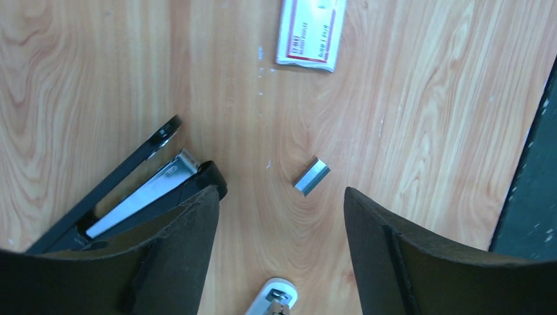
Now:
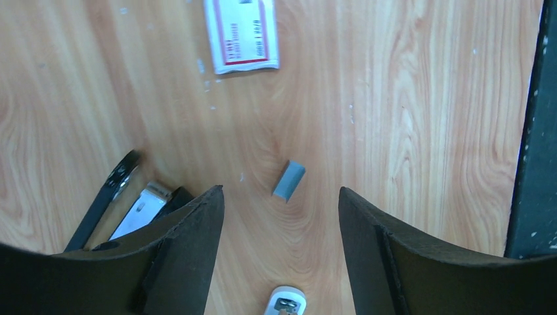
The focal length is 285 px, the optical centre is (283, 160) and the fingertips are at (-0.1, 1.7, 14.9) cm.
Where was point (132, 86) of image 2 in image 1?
[189, 55]
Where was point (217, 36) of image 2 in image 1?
[287, 30]
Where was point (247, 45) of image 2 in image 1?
[311, 45]
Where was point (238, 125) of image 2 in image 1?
[278, 115]
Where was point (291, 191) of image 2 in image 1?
[311, 187]
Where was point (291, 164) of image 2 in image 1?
[318, 162]
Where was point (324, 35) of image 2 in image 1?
[376, 54]
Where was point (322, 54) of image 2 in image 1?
[369, 69]
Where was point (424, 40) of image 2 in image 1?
[455, 79]
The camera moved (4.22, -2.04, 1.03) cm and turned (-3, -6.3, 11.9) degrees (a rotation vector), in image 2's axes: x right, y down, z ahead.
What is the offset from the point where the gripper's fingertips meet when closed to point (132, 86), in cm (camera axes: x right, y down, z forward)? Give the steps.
Match in image 1: (189, 55)
Lens distortion: small
Corrected for the turn = (189, 55) rotated by (3, 6.3, -11.9) degrees = (200, 60)
Shift in x = 200 − 132 = 68 px
Pixels from centre = 200 − 283 = -83 px
Depth = (focal length × move right − pixels from centre × move ahead) / shift = (285 × 4.22 − (-83) × 1.03) / 68 = (1202.7 − (-85.49)) / 68 = 1288.19 / 68 = 18.9 cm
Right of the camera = (x − centre x) × depth / focal length = (132 − 283) × 18.9 / 285 = -10.0 cm
Down from the camera = (y − centre y) × depth / focal length = (86 − 160) × 18.9 / 285 = -4.9 cm
Offset = (right, down, depth) − fingertips = (-10.0, -4.9, 18.9) − (-0.1, 1.7, 14.9) = (-9.9, -6.6, 4.0) cm
Is that point where the fingertips would close? no
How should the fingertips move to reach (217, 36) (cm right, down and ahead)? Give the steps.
Match in image 1: (287, 30)
Lens distortion: small
Corrected for the turn = (287, 30) rotated by (3, 6.3, -11.9) degrees = (289, 10)
Shift in x = 289 − 217 = 72 px
Pixels from centre = 289 − 283 = 6 px
Depth = (focal length × move right − pixels from centre × move ahead) / shift = (285 × 4.22 − 6 × 1.03) / 72 = (1202.7 − 6.18) / 72 = 1196.52 / 72 = 16.6 cm
Right of the camera = (x − centre x) × depth / focal length = (217 − 283) × 16.6 / 285 = -3.8 cm
Down from the camera = (y − centre y) × depth / focal length = (36 − 160) × 16.6 / 285 = -7.2 cm
Offset = (right, down, depth) − fingertips = (-3.8, -7.2, 16.6) − (-0.1, 1.7, 14.9) = (-3.7, -8.9, 1.7) cm
Is that point where the fingertips would close? no
